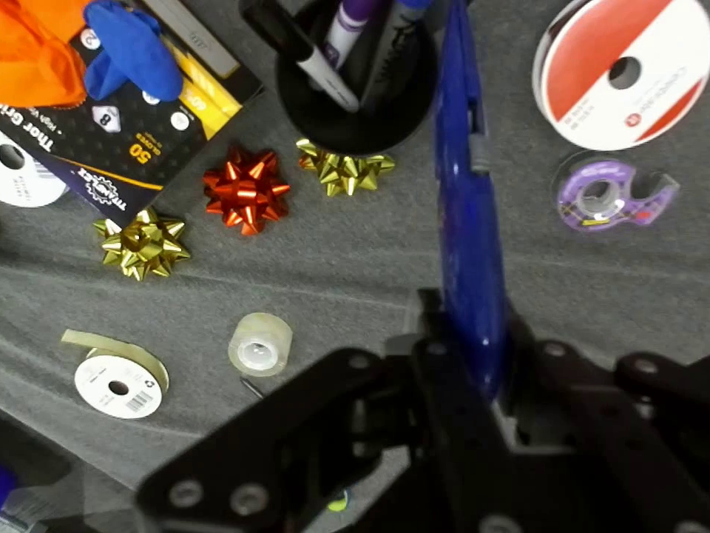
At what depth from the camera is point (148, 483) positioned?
0.086m

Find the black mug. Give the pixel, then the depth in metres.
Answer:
(354,138), 0.293 metres

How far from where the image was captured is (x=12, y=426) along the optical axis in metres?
1.732

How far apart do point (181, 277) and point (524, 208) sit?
0.947ft

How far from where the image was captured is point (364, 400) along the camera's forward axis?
111 millimetres

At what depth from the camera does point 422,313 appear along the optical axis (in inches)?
6.12

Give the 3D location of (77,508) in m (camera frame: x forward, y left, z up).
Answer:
(1.937, 0.977, -0.854)

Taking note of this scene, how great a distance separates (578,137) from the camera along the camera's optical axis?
0.351 metres

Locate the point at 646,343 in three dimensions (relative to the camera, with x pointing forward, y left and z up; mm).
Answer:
(468, -255, -67)

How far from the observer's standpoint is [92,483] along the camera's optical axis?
6.106 feet

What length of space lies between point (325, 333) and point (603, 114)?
0.288m

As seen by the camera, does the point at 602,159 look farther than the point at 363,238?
No

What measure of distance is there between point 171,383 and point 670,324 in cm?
46.4

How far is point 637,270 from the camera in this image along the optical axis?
1.411ft

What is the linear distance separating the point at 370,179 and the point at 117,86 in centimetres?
17.2

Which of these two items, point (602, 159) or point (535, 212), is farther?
point (535, 212)

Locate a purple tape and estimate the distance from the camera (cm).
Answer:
[599,194], 38.9 cm

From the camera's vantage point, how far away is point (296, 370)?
522mm

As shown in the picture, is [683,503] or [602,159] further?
[602,159]
